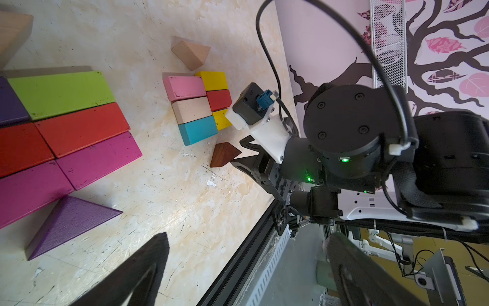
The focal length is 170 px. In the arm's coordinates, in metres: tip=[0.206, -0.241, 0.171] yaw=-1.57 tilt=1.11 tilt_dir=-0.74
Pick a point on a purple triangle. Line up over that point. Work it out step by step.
Purple triangle: at (77, 215)
Going straight down, the gripper lands at: (128, 219)
Offset right in the image ≈ -0.049 m
Offset up in the image ≈ 0.010 m
Image right, in the arm's axes = (cos(yaw), sin(yaw)) = (cos(-1.57), sin(-1.57)) = (0.001, -1.000)
Image up, in the arm's axes = (-sin(yaw), cos(yaw)) = (1.000, 0.001)
Move = offset right × image right + offset up × image up = -0.049 × (0.001, -1.000) + 0.010 × (1.000, 0.001) = (0.010, 0.049) m
New position = tip + move = (0.206, -0.241) + (0.010, 0.049) = (0.216, -0.192) m
Distance to move = √(0.010² + 0.049²) = 0.050 m
Already lined up (within 0.02 m)? 0.050 ≥ 0.02, so no
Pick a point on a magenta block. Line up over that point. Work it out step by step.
Magenta block: at (87, 165)
Going straight down, the gripper lands at: (128, 219)
Offset right in the image ≈ -0.047 m
Offset up in the image ≈ 0.048 m
Image right, in the arm's axes = (cos(yaw), sin(yaw)) = (cos(-1.57), sin(-1.57)) = (0.001, -1.000)
Image up, in the arm's axes = (-sin(yaw), cos(yaw)) = (1.000, 0.001)
Move = offset right × image right + offset up × image up = -0.047 × (0.001, -1.000) + 0.048 × (1.000, 0.001) = (0.048, 0.047) m
New position = tip + move = (0.206, -0.241) + (0.048, 0.047) = (0.254, -0.194) m
Distance to move = √(0.048² + 0.047²) = 0.067 m
Already lined up (within 0.02 m)? 0.067 ≥ 0.02, so no
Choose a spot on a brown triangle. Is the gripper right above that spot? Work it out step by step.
Brown triangle: at (226, 152)
Going straight down, the gripper lands at: (128, 219)
Offset right in the image ≈ 0.126 m
Offset up in the image ≈ 0.090 m
Image right, in the arm's axes = (cos(yaw), sin(yaw)) = (cos(-1.57), sin(-1.57)) = (0.001, -1.000)
Image up, in the arm's axes = (-sin(yaw), cos(yaw)) = (1.000, 0.001)
Move = offset right × image right + offset up × image up = 0.126 × (0.001, -1.000) + 0.090 × (1.000, 0.001) = (0.090, -0.126) m
New position = tip + move = (0.206, -0.241) + (0.090, -0.126) = (0.296, -0.367) m
Distance to move = √(0.090² + (-0.126)²) = 0.155 m
Lined up (within 0.02 m)? 0.155 ≥ 0.02, so no
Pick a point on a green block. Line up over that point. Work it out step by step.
Green block: at (55, 94)
Going straight down, the gripper lands at: (128, 219)
Offset right in the image ≈ -0.076 m
Offset up in the image ≈ 0.099 m
Image right, in the arm's axes = (cos(yaw), sin(yaw)) = (cos(-1.57), sin(-1.57)) = (0.001, -1.000)
Image up, in the arm's axes = (-sin(yaw), cos(yaw)) = (1.000, 0.001)
Move = offset right × image right + offset up × image up = -0.076 × (0.001, -1.000) + 0.099 × (1.000, 0.001) = (0.099, 0.076) m
New position = tip + move = (0.206, -0.241) + (0.099, 0.076) = (0.305, -0.165) m
Distance to move = √(0.099² + 0.076²) = 0.125 m
Already lined up (within 0.02 m)? 0.125 ≥ 0.02, so no
